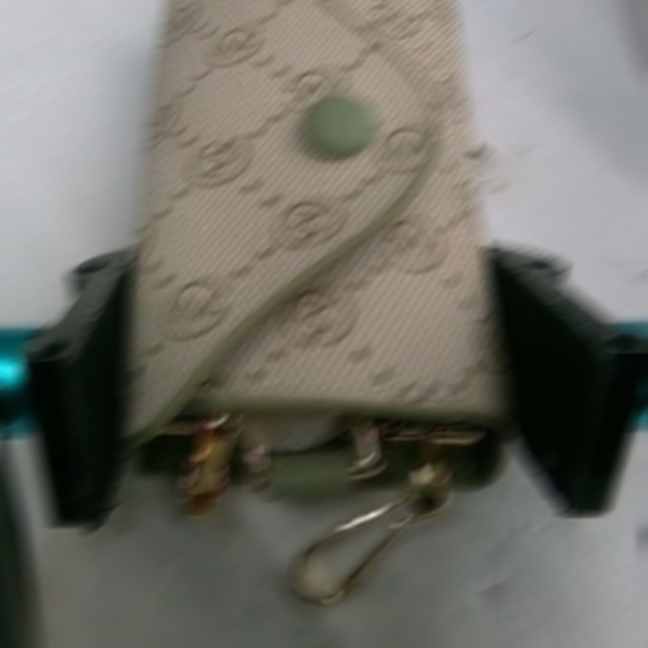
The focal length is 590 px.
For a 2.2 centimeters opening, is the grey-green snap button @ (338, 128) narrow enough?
Yes.

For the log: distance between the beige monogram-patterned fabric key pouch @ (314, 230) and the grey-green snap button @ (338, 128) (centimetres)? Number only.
1.6

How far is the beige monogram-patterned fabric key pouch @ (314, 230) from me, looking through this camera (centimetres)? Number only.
7.5

